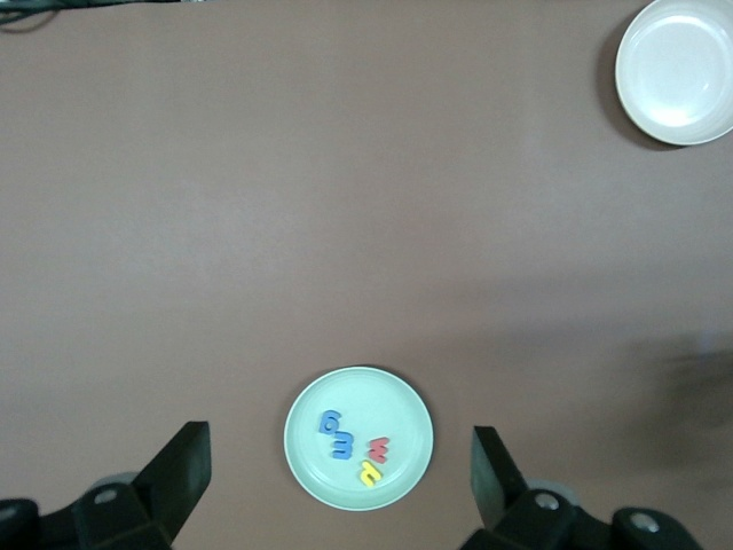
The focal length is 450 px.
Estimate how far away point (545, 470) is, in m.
0.63
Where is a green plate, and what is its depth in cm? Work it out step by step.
Pixel: (395, 401)
Opposite edges: (283, 439), (433, 439)
Apparent size = 433 - 283 = 150 px
True size ≈ 20.2 cm
Distance = focal length · true size / apparent size = 450 · 20.2 / 150 = 60.6 cm
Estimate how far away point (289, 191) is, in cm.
60.0
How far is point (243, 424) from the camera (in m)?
0.61
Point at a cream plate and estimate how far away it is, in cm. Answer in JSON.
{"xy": [677, 70], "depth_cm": 60.3}
